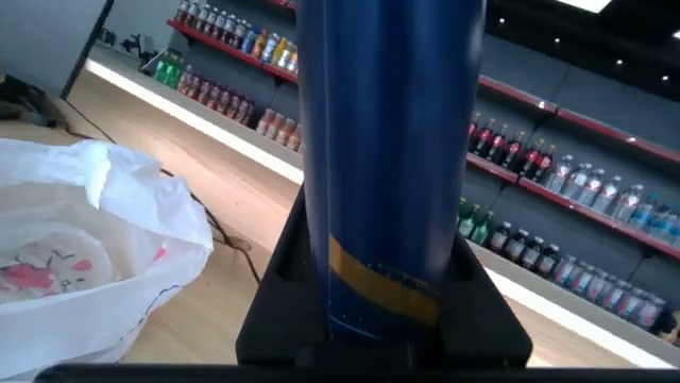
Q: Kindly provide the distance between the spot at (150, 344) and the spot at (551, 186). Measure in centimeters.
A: 190.6 cm
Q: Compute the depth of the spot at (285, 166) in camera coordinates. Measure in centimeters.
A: 54.8 cm
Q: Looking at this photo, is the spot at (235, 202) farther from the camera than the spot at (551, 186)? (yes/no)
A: no
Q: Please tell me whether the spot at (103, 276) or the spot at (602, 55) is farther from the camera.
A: the spot at (602, 55)
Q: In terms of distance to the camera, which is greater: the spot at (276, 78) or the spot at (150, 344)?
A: the spot at (276, 78)
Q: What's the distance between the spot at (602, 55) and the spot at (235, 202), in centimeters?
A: 205.9 cm
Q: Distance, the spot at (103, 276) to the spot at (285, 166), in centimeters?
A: 29.5 cm
